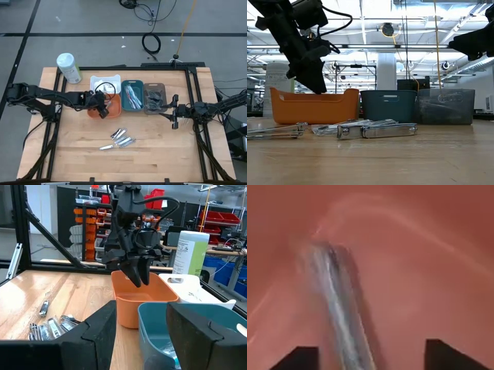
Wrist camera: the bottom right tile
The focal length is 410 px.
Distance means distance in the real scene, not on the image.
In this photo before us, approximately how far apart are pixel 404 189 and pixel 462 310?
62 mm

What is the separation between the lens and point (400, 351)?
0.185 m

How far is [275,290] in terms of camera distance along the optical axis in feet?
0.598

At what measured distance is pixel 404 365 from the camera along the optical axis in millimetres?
184

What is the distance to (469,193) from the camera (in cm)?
17.2

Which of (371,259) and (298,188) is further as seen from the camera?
(371,259)

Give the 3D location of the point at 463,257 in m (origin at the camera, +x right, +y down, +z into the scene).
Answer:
(0.043, -0.009, 0.198)

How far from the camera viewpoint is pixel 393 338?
186mm

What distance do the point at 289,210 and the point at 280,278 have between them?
0.113 feet

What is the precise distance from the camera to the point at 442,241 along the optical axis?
19.8cm

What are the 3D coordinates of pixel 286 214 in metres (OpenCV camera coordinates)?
(-0.034, -0.026, 0.165)

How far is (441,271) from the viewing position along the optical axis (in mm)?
197

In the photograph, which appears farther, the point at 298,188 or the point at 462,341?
the point at 462,341

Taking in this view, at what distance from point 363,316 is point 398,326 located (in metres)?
0.017

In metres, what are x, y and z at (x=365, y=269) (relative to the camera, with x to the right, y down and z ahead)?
(-0.003, -0.003, 0.192)

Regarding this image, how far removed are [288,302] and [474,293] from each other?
0.087m

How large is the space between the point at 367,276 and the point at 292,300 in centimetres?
3.6

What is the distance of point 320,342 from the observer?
18.0cm

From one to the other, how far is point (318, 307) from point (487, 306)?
7.9cm

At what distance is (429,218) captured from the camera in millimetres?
195
